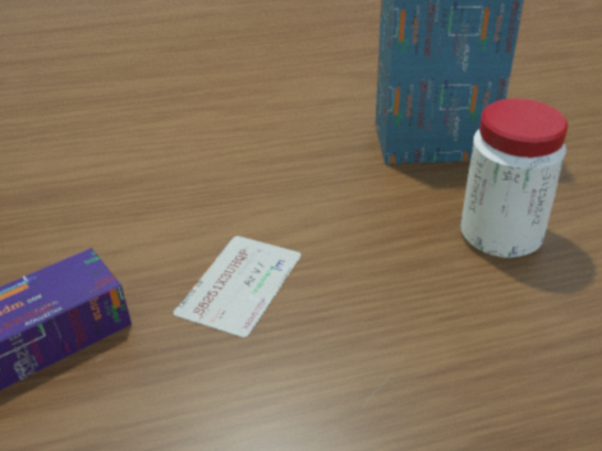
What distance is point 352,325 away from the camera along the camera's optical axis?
42.5 centimetres

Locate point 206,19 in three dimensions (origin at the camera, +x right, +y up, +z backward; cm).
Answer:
(-11.7, 25.4, -82.8)

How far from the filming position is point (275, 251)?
48.2 centimetres

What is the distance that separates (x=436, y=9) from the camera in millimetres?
483

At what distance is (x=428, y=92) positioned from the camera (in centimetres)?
52.5

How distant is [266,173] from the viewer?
56.2 cm

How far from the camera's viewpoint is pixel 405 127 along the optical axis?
1.786 feet

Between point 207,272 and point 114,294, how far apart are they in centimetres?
7.5

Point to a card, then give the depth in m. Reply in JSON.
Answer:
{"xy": [238, 286], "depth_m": 0.454}

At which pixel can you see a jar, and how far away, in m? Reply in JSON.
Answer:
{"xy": [513, 176], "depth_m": 0.422}

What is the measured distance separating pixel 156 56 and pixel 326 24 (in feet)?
0.69

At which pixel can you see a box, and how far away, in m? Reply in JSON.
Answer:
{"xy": [445, 37], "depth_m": 0.497}

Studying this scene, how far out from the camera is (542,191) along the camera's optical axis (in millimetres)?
429

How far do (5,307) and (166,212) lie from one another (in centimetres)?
15.4

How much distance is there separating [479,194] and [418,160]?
126mm

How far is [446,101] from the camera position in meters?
0.53

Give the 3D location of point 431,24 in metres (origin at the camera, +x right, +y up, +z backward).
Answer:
(0.097, 0.149, -0.490)
